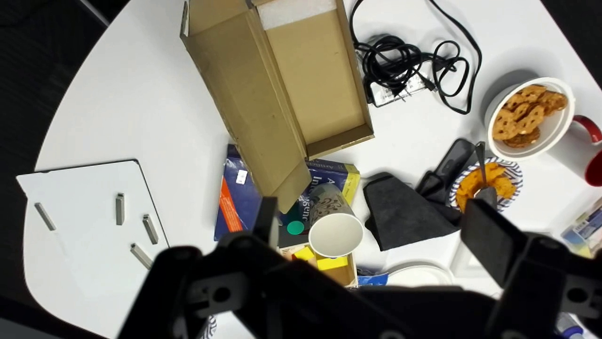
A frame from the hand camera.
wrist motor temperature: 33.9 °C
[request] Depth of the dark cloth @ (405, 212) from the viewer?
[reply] 0.67 m.
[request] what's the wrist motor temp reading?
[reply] The wrist motor temperature reads 33.9 °C.
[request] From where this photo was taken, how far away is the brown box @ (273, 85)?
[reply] 0.52 m.
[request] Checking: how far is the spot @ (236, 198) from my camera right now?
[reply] 0.61 m.
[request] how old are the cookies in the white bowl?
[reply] Can't tell the cookies' age from a photo.
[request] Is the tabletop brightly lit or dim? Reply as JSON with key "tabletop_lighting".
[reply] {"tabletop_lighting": "bright"}
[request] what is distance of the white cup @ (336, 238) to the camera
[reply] 0.55 m.
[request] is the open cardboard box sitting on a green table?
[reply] No, the table under the open cardboard box is white.
